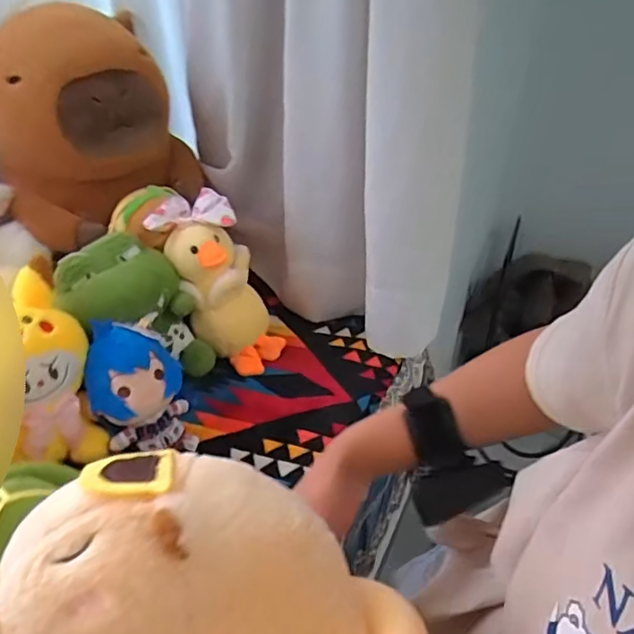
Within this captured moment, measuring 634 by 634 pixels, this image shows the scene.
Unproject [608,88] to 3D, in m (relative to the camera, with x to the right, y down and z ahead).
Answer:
(0.271, -0.213, 0.514)

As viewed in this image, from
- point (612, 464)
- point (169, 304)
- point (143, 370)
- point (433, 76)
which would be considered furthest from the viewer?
point (169, 304)

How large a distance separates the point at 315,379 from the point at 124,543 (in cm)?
52.9

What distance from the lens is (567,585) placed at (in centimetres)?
24.5

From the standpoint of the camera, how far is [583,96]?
0.518 meters

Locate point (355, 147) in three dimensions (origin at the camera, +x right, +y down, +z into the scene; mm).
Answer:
(51, -229, 745)

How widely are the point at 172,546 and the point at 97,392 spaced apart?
1.396ft

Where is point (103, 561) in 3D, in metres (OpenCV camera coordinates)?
(-0.095, 0.109, 0.246)

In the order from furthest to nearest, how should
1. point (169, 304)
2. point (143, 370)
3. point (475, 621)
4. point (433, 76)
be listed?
point (169, 304) → point (143, 370) → point (433, 76) → point (475, 621)

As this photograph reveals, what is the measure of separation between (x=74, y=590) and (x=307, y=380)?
0.540m

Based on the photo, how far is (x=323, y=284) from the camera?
0.821 m

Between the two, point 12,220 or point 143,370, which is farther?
point 12,220

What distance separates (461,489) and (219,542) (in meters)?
0.222

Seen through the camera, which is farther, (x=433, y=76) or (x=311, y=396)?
(x=311, y=396)

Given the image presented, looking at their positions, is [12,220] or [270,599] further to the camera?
[12,220]

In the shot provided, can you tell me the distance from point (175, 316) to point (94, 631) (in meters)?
0.503

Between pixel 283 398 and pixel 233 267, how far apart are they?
191mm

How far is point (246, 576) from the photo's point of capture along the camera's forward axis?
26.1 centimetres

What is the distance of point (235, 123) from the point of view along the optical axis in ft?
2.403

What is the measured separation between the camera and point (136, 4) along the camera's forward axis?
0.837 metres

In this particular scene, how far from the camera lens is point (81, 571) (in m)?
0.244

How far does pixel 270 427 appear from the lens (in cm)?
70.7

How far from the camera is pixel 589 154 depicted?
61.7cm
